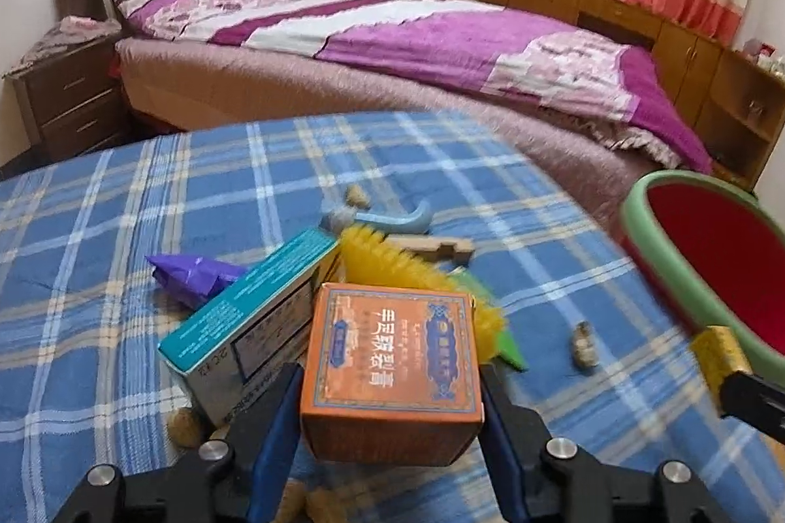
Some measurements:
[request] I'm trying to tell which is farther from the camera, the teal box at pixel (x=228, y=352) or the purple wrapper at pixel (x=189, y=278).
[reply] The purple wrapper.
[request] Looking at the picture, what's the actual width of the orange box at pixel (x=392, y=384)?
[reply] 4.7 cm.
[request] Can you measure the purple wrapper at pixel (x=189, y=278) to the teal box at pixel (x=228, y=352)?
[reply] 7.2 cm.
